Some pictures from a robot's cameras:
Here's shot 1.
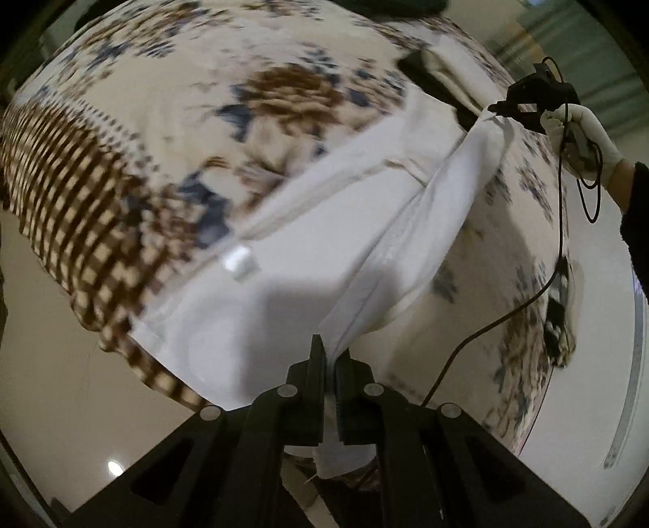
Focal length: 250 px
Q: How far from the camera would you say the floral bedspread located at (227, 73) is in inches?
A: approximately 9.6 inches
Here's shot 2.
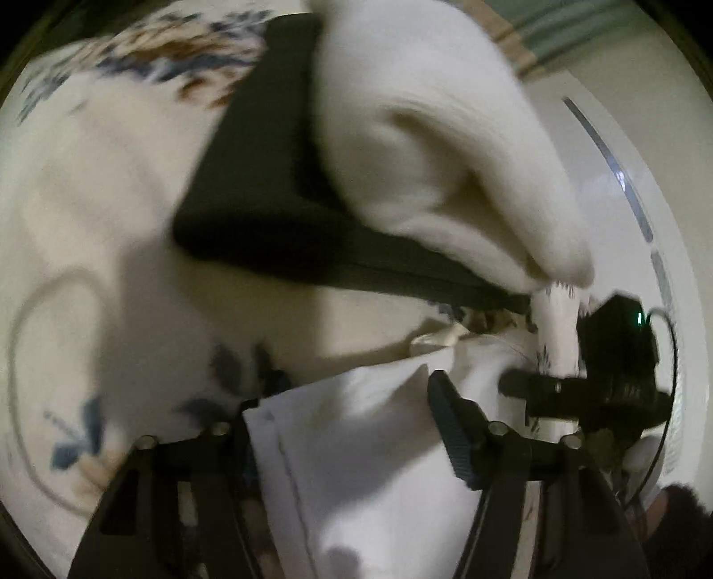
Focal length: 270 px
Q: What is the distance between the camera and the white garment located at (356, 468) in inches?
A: approximately 3.8 inches
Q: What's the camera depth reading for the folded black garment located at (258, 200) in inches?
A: approximately 4.0 inches
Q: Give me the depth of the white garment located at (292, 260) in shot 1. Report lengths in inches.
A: approximately 9.3 inches
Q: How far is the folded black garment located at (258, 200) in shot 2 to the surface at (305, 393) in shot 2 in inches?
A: approximately 3.2 inches
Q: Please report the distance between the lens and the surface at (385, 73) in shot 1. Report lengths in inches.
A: approximately 14.2 inches
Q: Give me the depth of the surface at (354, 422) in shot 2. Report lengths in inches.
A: approximately 4.2 inches
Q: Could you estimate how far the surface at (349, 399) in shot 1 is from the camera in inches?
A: approximately 2.9 inches
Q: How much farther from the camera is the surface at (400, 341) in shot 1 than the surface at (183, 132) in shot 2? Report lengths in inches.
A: 6.5 inches
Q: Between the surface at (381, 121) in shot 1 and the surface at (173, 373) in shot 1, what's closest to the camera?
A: the surface at (173, 373) in shot 1
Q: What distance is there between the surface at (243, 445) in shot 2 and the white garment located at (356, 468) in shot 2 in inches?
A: approximately 1.9 inches
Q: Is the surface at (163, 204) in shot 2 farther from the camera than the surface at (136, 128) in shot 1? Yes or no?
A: no
